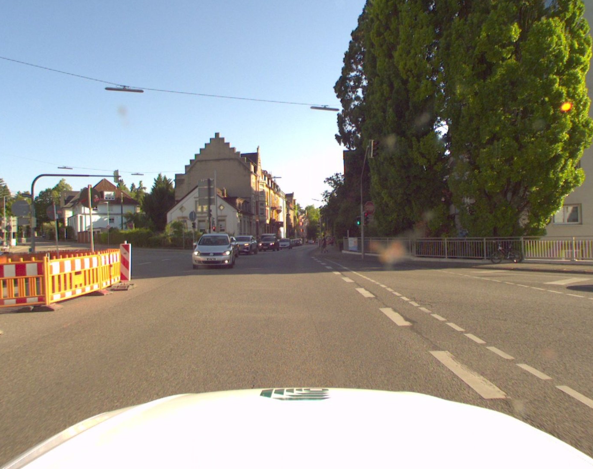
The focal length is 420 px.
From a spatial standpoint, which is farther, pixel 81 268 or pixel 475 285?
pixel 475 285

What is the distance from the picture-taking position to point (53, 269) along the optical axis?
30.1 ft

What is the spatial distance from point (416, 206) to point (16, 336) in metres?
22.2

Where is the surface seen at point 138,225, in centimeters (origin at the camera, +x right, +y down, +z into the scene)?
(-2436, -141, 6354)

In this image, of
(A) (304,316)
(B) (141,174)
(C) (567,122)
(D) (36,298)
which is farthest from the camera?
(B) (141,174)

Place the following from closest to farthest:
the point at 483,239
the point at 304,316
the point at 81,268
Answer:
the point at 304,316 < the point at 81,268 < the point at 483,239

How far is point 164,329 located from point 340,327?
2.77 m

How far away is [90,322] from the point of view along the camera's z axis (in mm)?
7148

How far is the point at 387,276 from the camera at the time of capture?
562 inches

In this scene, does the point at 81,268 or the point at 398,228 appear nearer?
the point at 81,268

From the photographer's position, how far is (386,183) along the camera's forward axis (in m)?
26.4

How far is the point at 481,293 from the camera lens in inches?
388

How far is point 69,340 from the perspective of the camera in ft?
19.7

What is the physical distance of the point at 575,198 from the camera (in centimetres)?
2690

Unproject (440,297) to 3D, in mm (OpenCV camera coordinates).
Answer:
(3183, 1373, 9368)

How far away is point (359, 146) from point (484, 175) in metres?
28.1

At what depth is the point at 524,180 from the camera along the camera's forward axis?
65.3ft

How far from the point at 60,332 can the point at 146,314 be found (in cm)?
163

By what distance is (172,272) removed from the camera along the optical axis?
16.6 metres

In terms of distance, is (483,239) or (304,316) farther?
(483,239)

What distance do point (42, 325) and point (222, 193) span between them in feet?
200

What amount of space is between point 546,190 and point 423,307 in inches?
585

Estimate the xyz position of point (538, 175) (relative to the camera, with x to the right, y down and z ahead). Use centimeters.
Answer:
(1105, -268, 1936)
